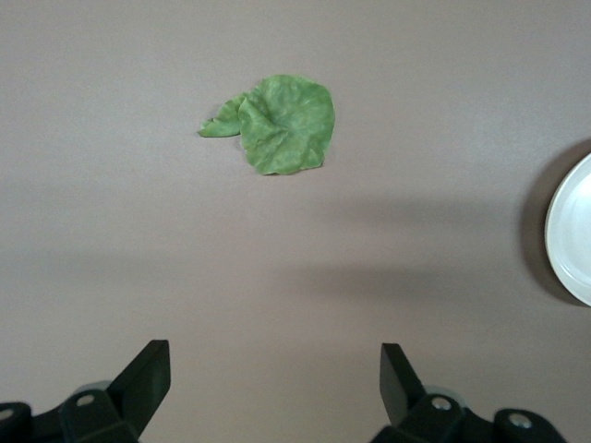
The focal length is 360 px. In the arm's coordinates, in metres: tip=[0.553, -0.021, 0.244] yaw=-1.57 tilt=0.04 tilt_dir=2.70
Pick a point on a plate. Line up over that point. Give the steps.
Plate: at (569, 212)
Where the gripper would land: (293, 252)
Gap right in the picture: about 0.303 m
Gap up in the picture: about 0.041 m
Picture right, in the arm's axes = (cos(yaw), sin(yaw)) = (cos(-1.57), sin(-1.57)) = (0.001, -1.000)
Picture up, in the arm's axes = (-sin(yaw), cos(yaw)) = (1.000, 0.001)
Move = gap right * picture right + gap up * picture up = 0.303 * (0.001, -1.000) + 0.041 * (1.000, 0.001) = (0.041, -0.303) m
New position = tip + move = (0.553, -0.021) + (0.041, -0.303) = (0.594, -0.324) m
Distance to move = sqrt(0.041^2 + (-0.303)^2) = 0.306 m
Lined up already (within 0.02 m)? 0.306 >= 0.02, so no
